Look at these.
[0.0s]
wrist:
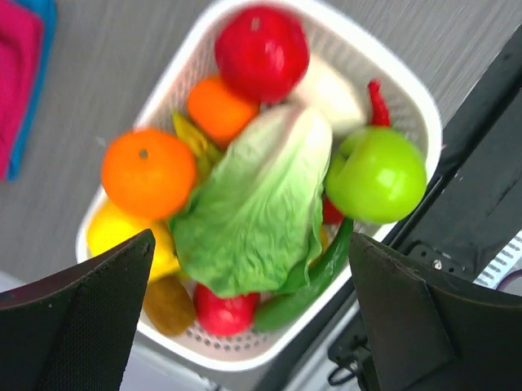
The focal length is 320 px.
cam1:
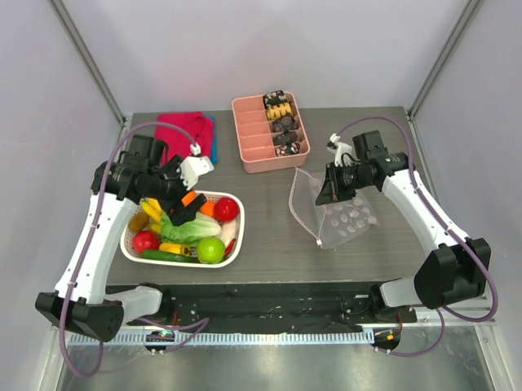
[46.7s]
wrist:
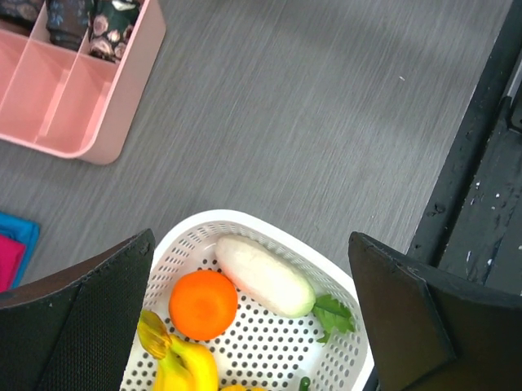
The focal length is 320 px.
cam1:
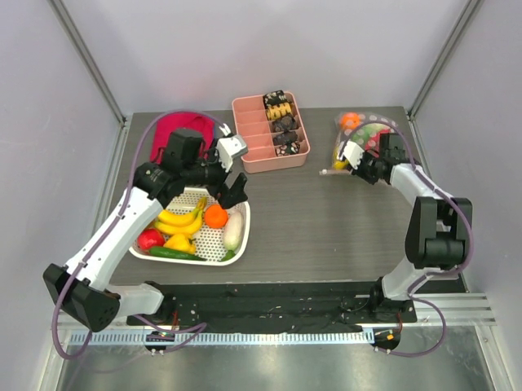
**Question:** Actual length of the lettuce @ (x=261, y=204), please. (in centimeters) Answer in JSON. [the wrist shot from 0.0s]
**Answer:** {"result_cm": 16.5}

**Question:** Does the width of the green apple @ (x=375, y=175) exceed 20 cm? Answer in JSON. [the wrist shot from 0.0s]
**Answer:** {"result": false}

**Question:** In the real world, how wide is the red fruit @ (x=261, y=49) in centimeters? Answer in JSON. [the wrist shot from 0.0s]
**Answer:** {"result_cm": 6.8}

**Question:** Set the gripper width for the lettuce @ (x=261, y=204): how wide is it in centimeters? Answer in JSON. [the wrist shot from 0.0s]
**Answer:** {"result_cm": 10.7}

